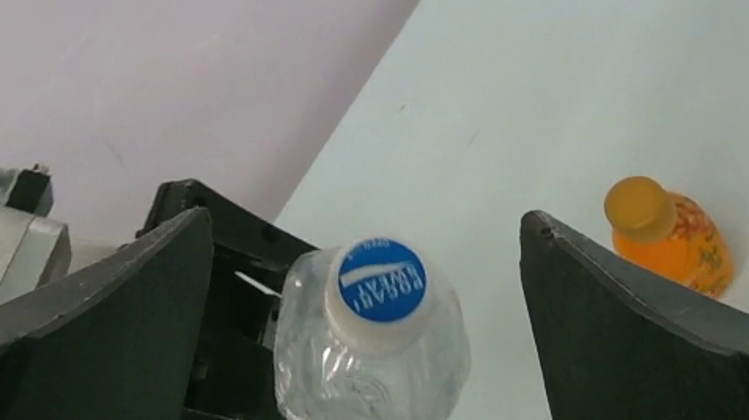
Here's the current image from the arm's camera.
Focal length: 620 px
Input: If x-coordinates increased from the right edge toward the left edge, would the orange bottle at (664, 233) have a higher x-coordinate than the white cap at (378, 299)? Answer in JSON.
Output: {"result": "no"}
Input: If a crop box centered on the white cap at (378, 299) were slid until it was centered on the orange bottle at (664, 233), would it slide left or right? Answer in JSON.
Output: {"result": "right"}
